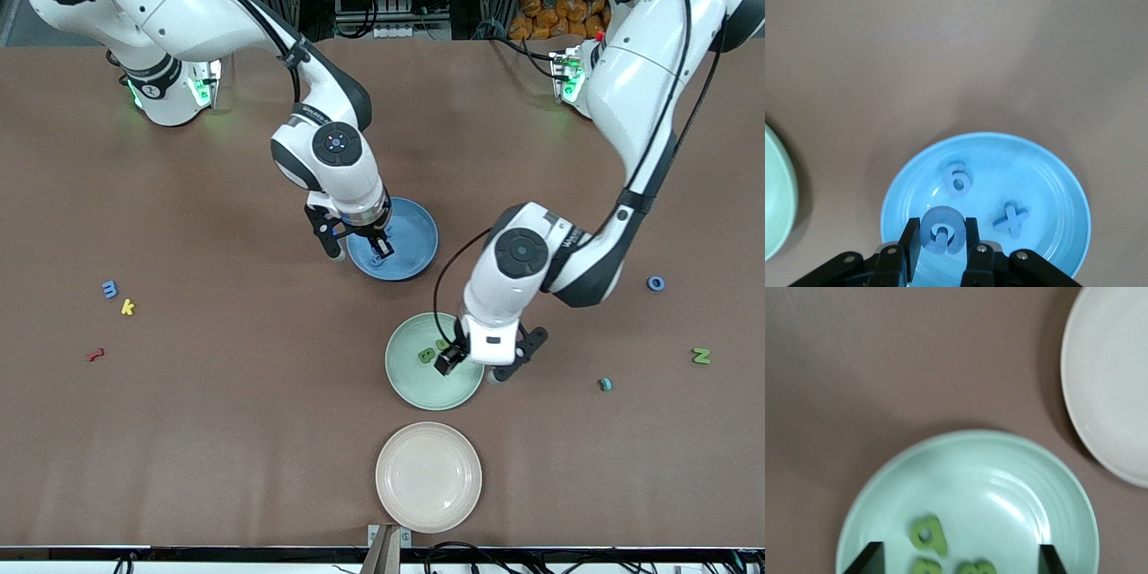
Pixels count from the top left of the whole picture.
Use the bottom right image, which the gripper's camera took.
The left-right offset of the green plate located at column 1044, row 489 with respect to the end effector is 0.061 m to the right.
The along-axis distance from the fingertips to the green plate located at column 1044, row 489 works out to 0.094 m.
